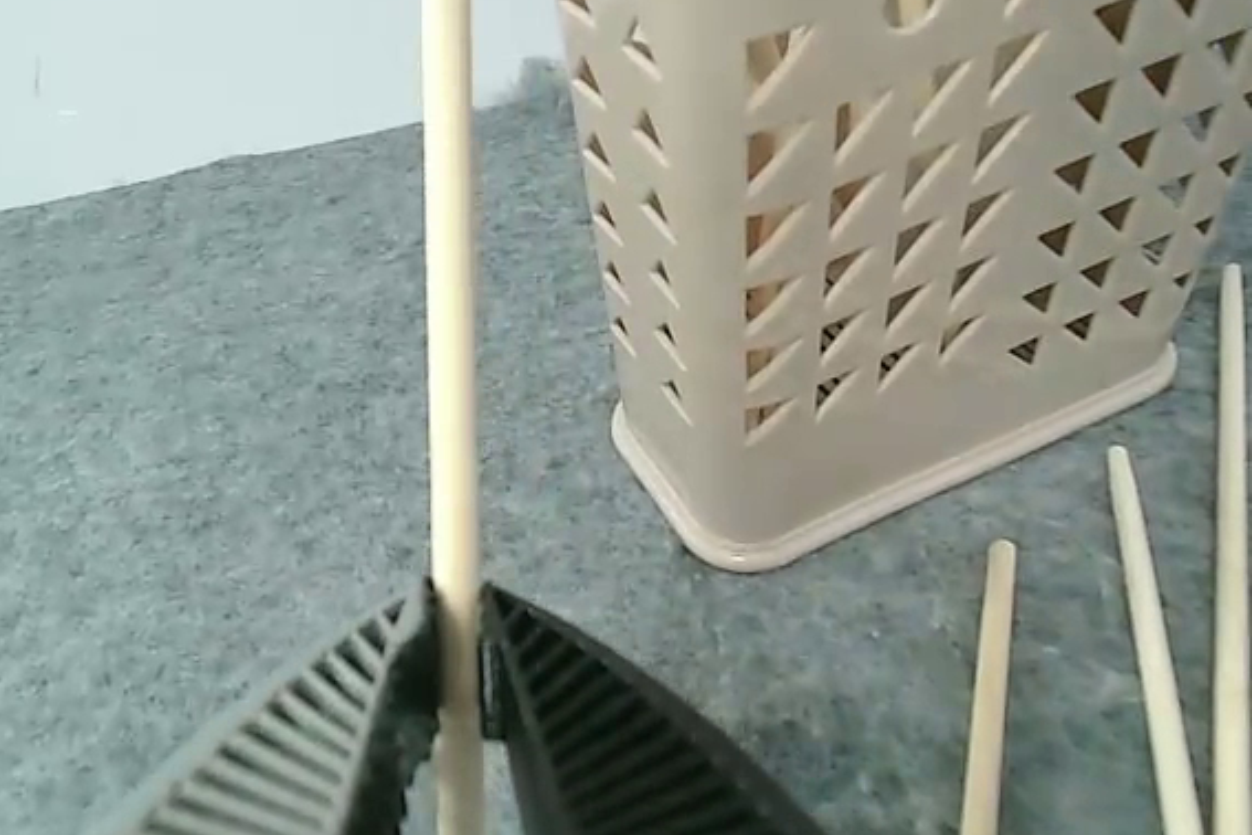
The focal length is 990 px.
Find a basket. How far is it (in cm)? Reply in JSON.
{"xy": [899, 182], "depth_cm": 18.5}
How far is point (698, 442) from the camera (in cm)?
22.2
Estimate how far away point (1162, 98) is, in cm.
19.7
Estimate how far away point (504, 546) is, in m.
0.256
